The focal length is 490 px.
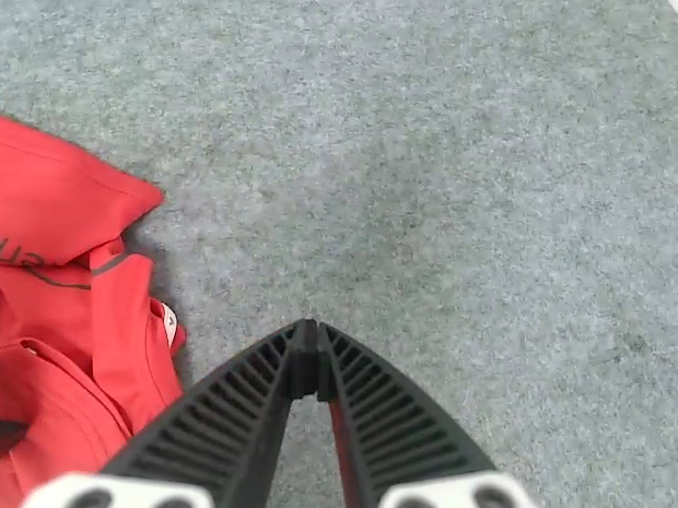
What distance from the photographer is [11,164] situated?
308 mm

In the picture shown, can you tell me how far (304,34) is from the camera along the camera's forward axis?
0.37 meters

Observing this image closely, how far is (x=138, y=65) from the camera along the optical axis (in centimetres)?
35.3

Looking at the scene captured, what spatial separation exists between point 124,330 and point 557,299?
275mm

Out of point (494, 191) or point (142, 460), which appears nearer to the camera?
point (142, 460)

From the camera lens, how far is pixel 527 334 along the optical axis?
0.33 metres

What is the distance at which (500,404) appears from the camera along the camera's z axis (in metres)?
0.31

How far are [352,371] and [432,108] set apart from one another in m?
0.29

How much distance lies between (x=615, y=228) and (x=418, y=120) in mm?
163

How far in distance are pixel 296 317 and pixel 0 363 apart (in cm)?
16.0

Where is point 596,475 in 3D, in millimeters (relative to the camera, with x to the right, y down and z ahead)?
(161, 139, 306)

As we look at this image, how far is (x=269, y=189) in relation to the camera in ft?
1.10

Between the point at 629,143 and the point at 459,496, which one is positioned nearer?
the point at 459,496

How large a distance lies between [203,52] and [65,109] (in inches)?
4.03

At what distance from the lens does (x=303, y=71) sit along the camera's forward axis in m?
0.36

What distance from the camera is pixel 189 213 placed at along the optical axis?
32.6 centimetres

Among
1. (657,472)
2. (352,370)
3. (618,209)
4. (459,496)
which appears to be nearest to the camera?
(459,496)

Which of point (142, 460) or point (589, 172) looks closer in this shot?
point (142, 460)

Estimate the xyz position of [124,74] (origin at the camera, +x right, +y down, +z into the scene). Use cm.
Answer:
(-15.1, -12.6, 35.0)

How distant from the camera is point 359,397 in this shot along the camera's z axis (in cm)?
10.5

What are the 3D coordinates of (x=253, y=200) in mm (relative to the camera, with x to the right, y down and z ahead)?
(-58, -36, 332)

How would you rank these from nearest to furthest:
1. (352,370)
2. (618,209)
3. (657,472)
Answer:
(352,370)
(657,472)
(618,209)

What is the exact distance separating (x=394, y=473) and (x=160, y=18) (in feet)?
1.25
